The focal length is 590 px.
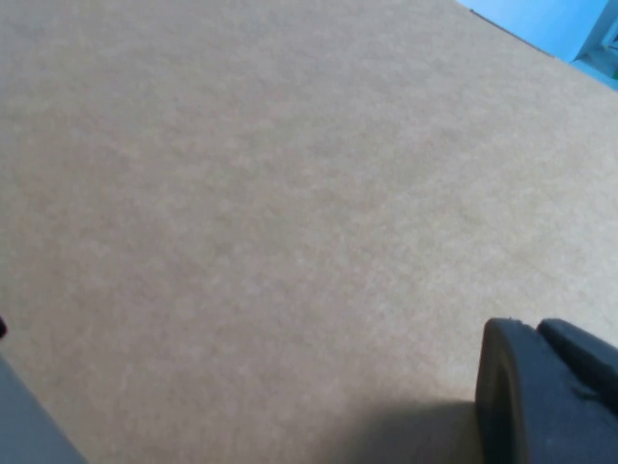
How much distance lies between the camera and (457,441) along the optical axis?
11.4cm

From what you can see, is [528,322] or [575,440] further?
[528,322]

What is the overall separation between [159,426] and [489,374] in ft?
0.199

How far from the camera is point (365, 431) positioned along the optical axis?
0.111 metres

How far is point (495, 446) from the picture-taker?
105 millimetres

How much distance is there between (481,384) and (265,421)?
4.3 centimetres

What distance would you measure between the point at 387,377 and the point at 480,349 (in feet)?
0.079

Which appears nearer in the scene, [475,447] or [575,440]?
[575,440]

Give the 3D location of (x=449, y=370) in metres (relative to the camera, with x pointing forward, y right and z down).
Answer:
(0.124, 0.029, 0.028)

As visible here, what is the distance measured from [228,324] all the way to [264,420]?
2.1 cm

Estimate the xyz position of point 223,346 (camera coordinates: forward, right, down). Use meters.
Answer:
(0.116, -0.017, 0.021)

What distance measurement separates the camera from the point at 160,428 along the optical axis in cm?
10.4

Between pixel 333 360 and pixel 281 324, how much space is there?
0.013 m

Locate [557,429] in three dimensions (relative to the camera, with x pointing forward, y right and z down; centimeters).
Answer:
(7.9, 3.3, 2.6)

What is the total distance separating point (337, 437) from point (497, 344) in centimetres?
3.4

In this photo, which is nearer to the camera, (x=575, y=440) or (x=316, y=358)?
(x=575, y=440)

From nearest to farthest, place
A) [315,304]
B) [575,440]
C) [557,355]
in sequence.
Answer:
[575,440], [557,355], [315,304]

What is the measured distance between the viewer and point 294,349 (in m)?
0.119

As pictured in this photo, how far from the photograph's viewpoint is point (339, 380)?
117 mm

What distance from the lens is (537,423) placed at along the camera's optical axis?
80mm

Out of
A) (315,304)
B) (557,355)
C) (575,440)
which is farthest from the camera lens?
(315,304)

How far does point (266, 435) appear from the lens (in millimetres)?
107

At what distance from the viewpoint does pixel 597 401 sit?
8.9 centimetres
